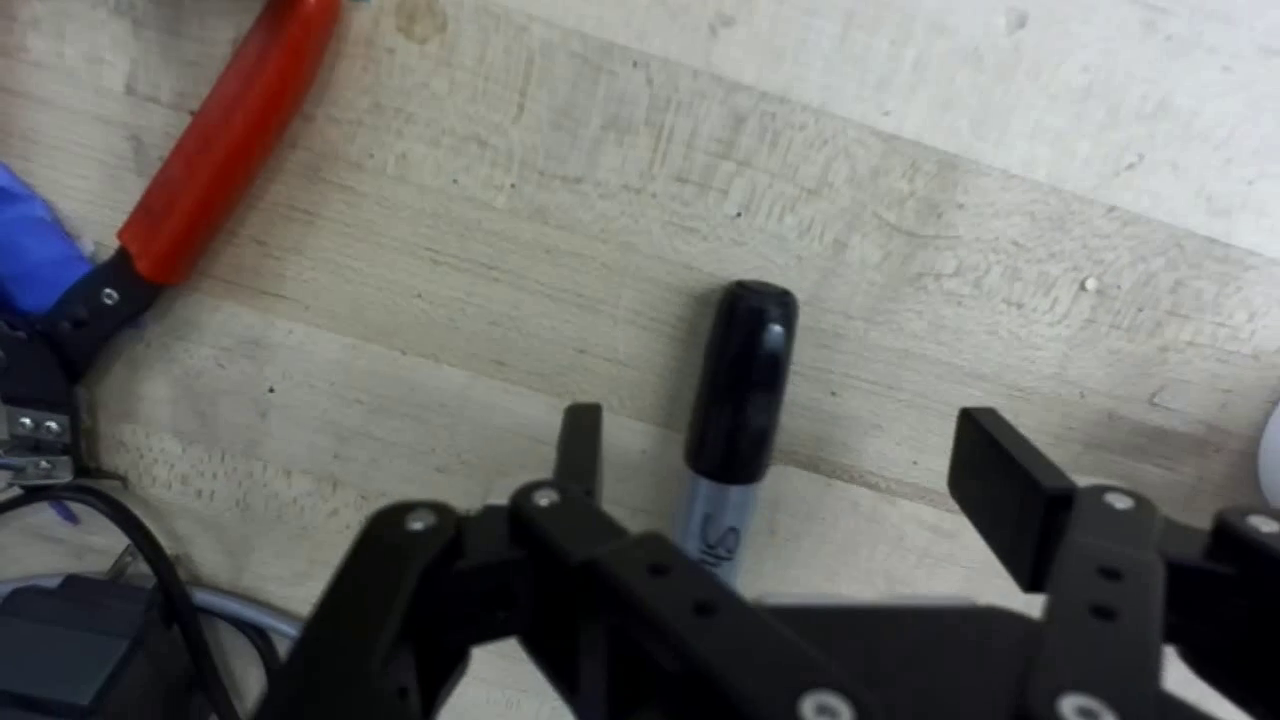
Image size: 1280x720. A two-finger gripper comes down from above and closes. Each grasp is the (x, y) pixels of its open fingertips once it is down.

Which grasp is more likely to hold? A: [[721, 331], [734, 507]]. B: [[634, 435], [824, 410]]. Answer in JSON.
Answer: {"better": "B", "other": "too_narrow"}

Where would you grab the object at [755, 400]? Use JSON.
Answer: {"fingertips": [[651, 404], [813, 421]]}

